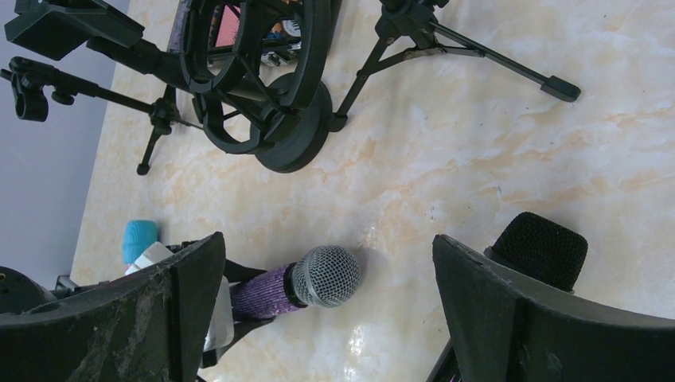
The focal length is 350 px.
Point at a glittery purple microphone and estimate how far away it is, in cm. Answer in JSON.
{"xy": [317, 282], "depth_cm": 26.7}
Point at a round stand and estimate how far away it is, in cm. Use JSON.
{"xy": [291, 154], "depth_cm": 35.3}
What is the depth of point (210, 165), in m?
0.460
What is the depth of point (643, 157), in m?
0.198
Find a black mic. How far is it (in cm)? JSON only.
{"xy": [537, 248], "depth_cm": 18.7}
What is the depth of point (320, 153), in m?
0.347
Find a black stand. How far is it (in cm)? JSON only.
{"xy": [408, 20], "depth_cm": 23.5}
